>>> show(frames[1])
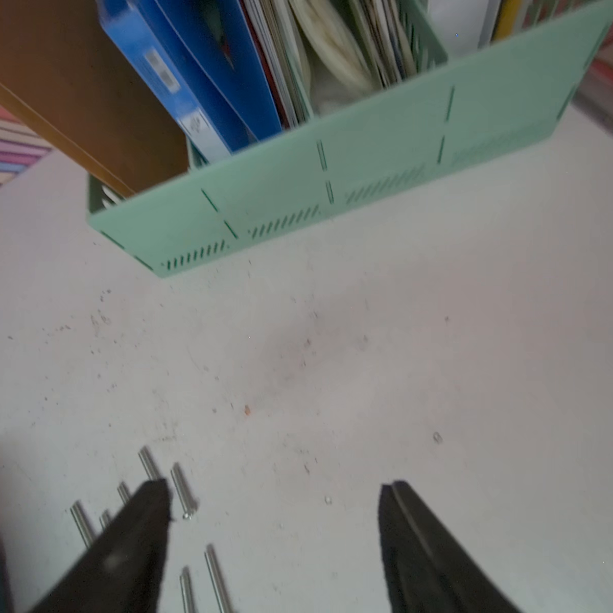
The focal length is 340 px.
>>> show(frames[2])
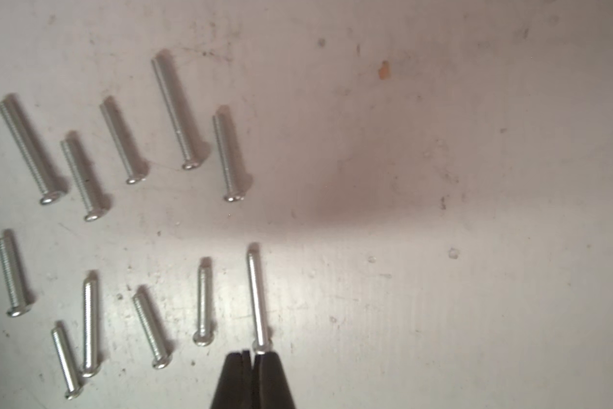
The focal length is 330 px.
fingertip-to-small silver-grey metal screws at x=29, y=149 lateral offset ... Left by 0.097 m.
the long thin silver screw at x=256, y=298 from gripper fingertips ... 0.050 m.
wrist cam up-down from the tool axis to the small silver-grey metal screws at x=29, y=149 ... Up by 0.040 m.
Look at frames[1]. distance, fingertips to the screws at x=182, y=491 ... 0.179 m.
